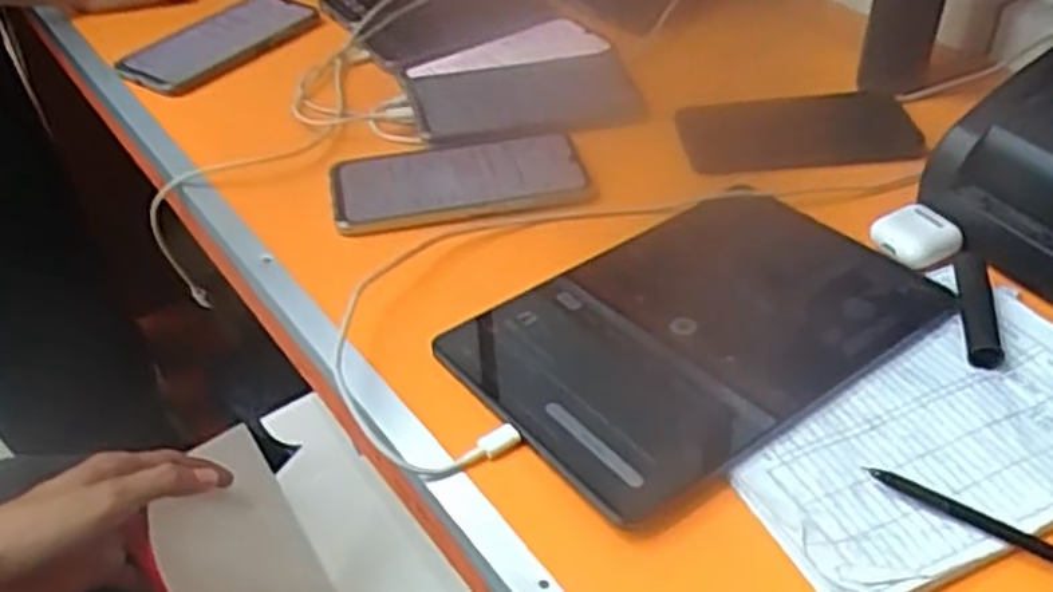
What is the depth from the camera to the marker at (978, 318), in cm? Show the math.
Edges: (965, 251), (989, 370)
Physical span across the view ≈ 6.8 cm
Span in pixels = √((989 - 965)² + (370 - 251)²) = 121 px
Focal length ≈ 950 px
Depth = focal length · physical span / span in pixels = 950 · 6.8 / 121 = 53.4 cm
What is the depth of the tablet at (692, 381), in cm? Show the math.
Edges: (432, 346), (952, 294)
Physical span across the view ≈ 29.4 cm
Span in pixels = √((952 - 432)² + (346 - 294)²) = 523 px
Depth = focal length · physical span / span in pixels = 950 · 29.4 / 523 = 53.4 cm
